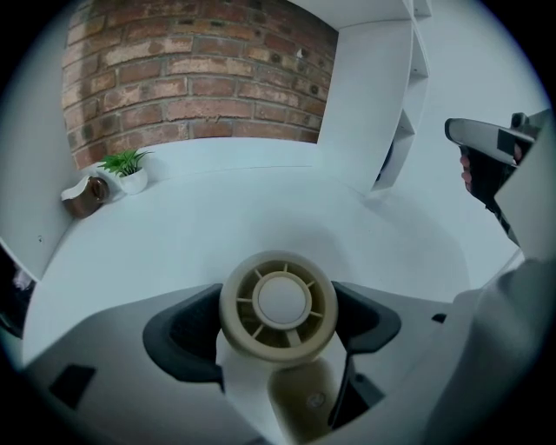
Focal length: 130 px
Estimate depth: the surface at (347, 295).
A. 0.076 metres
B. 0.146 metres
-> A
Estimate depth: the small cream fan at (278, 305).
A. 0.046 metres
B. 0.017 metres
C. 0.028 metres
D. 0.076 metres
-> D
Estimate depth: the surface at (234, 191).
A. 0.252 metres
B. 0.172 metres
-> A
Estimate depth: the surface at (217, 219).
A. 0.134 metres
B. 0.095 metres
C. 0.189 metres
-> C
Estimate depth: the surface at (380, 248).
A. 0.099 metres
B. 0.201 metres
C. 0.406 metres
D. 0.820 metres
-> B
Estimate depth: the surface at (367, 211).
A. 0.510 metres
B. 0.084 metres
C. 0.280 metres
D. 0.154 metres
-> C
